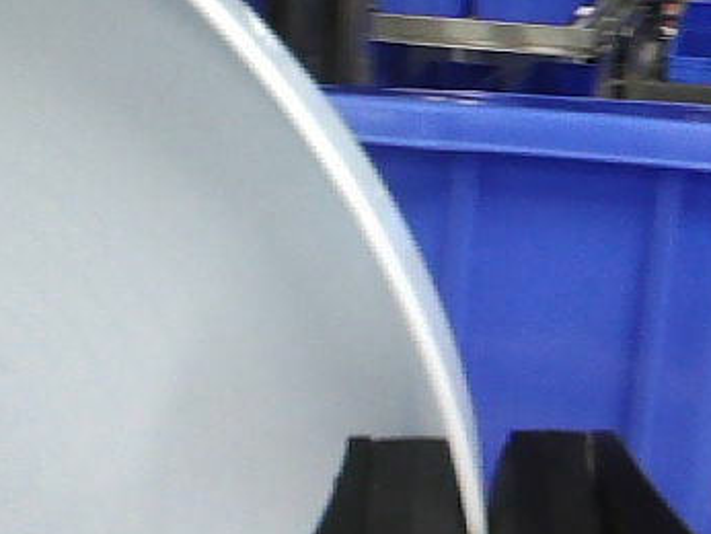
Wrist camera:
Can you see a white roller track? no
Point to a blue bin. [576, 302]
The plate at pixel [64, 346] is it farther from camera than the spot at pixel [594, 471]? yes
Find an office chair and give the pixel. This photo doesn't show any office chair.
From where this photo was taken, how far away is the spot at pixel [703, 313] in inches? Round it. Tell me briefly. The distance from the camera to the spot at pixel [703, 313] is 12in.
